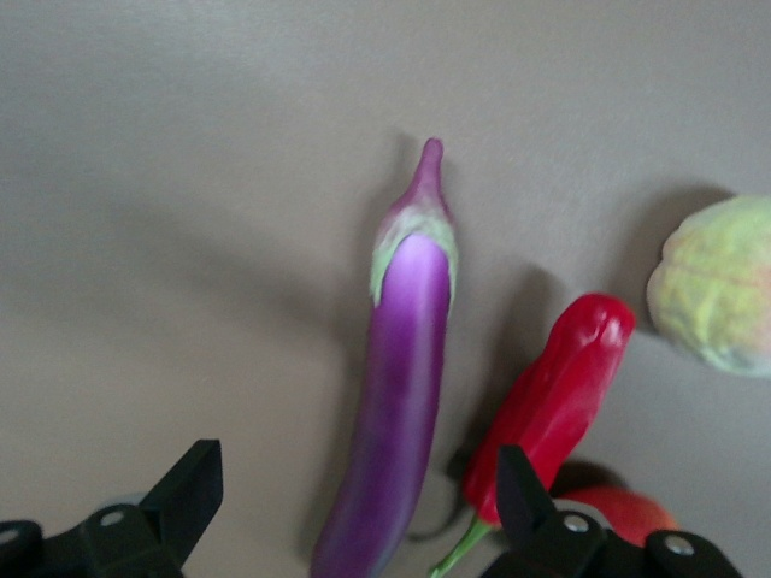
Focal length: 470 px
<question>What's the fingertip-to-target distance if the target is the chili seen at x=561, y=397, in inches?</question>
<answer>About 3.8in</answer>
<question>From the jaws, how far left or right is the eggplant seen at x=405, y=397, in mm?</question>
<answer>18mm to the right</answer>
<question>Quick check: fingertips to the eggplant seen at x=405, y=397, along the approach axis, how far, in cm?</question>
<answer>About 4.8cm</answer>
